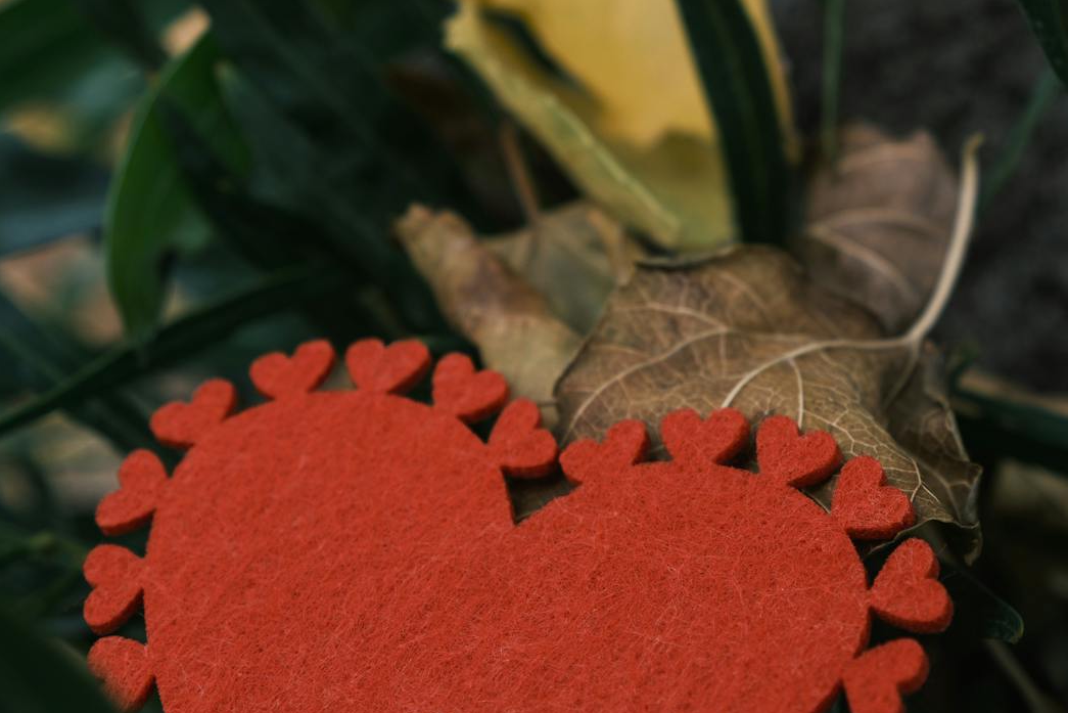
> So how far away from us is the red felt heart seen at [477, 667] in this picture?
Roughly 25 centimeters
